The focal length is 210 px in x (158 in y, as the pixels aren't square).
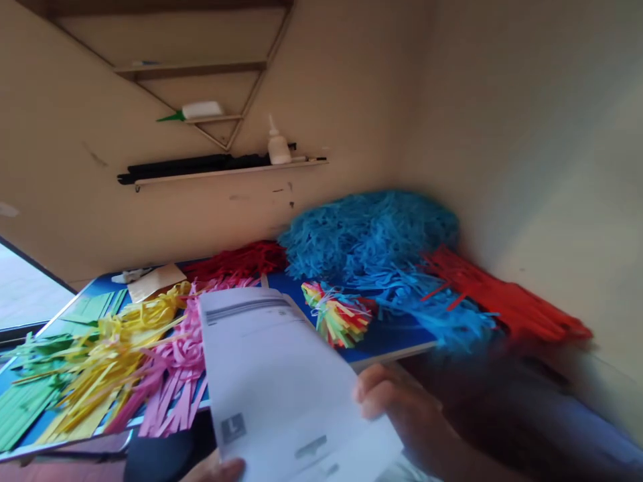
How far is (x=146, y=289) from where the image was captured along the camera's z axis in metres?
0.608

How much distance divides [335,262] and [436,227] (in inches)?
12.95

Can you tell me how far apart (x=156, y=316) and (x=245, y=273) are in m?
0.272

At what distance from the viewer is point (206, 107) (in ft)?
1.565

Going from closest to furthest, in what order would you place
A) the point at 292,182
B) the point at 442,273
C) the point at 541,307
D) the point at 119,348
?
the point at 119,348 < the point at 541,307 < the point at 442,273 < the point at 292,182

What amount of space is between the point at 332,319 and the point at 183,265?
59.2 cm

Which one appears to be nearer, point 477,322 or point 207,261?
point 477,322

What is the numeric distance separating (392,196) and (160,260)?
35.41 inches

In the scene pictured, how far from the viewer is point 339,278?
25.76 inches

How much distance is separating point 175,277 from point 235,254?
210mm

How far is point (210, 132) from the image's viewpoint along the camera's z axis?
55.7cm

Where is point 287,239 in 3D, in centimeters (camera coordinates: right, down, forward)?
(-12.8, -0.6, 75.5)

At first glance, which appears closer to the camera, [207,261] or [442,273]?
[442,273]

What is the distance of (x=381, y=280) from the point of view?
0.603 metres

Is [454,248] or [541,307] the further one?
[454,248]

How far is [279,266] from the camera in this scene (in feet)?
2.322

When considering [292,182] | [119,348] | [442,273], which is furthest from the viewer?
[292,182]

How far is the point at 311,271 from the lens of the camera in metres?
0.660

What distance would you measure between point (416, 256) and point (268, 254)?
46.9cm

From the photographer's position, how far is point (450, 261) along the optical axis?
2.180 feet

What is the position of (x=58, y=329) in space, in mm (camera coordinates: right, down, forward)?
(-710, 319, 496)

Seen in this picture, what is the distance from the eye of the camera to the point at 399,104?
637 millimetres

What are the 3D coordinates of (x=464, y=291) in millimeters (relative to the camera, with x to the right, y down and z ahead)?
(352, 168, 568)
